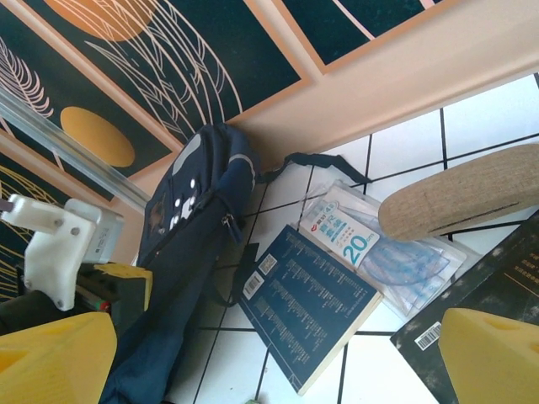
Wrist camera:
Q1. What's the camera depth reading for the backpack seen at (x=194, y=210)?
A1. ~43.0 centimeters

Q2. What's the camera depth reading for the blue book seen at (x=304, y=302)?
A2. ~37.5 centimeters

Q3. quick check: the backpack seen at (x=194, y=210) left or right of the tool tip
A3. left

Q4. The blue book seen at (x=304, y=302) is on the left or the right of the end effector?
A4. right

